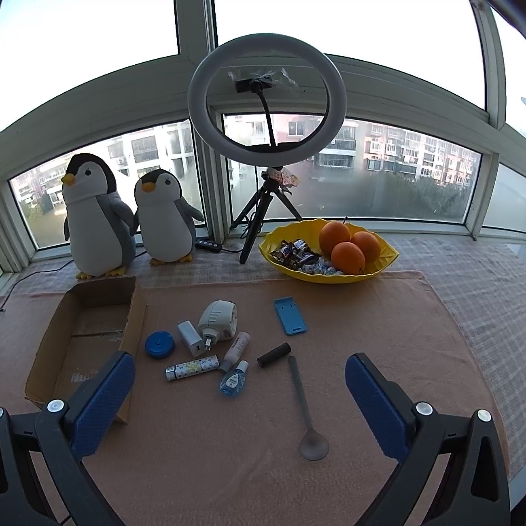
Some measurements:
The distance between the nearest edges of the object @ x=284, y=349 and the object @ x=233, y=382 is 0.015 m.
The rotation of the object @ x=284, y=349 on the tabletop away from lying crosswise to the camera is 33 degrees.
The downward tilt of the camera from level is 36 degrees.
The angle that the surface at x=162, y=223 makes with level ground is 80 degrees.
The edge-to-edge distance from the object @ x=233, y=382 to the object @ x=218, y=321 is 0.045 m.
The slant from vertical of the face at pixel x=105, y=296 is 9 degrees.
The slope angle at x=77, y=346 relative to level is 2 degrees.
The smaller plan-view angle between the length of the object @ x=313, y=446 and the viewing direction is 14 degrees.
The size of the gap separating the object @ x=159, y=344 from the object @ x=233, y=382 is 0.101 m.
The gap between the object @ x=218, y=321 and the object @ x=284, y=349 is 0.054 m.
